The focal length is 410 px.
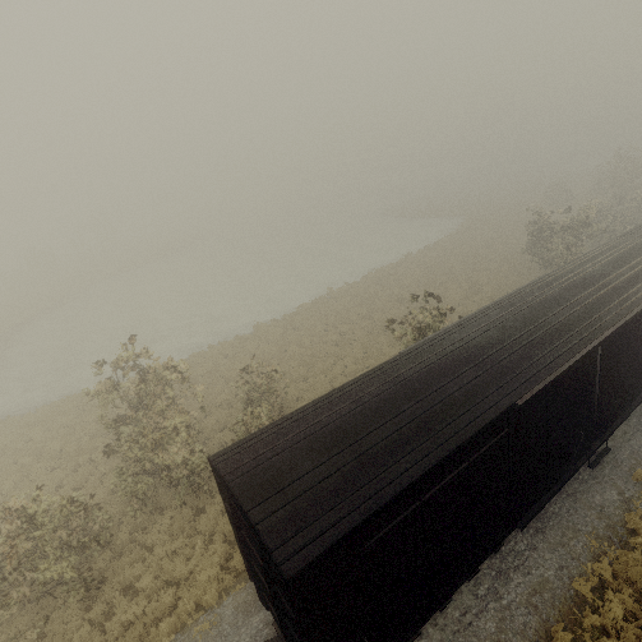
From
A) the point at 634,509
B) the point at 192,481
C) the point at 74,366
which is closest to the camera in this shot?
the point at 634,509

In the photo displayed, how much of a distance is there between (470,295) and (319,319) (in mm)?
10329

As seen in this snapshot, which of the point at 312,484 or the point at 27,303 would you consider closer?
the point at 312,484

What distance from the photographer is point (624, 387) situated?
1185 cm

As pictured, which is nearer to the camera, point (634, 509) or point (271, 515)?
point (271, 515)

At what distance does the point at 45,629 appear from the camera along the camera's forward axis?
39.3 ft

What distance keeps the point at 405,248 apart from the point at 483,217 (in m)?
11.8

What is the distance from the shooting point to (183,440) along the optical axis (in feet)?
47.5

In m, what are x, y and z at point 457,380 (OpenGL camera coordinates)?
(3.11, -1.33, -9.12)

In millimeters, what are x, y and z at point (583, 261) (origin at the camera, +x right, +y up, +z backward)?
(9973, 2292, -14684)

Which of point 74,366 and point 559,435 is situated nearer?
point 559,435

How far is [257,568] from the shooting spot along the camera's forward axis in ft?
28.2

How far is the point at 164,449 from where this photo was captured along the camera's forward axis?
48.7 feet

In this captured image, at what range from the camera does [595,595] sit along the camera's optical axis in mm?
9680

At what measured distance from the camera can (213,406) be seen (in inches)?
798

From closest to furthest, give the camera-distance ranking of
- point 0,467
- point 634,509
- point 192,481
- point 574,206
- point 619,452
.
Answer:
point 634,509
point 619,452
point 192,481
point 0,467
point 574,206

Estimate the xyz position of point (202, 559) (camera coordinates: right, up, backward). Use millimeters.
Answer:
(-3342, -6779, -12371)
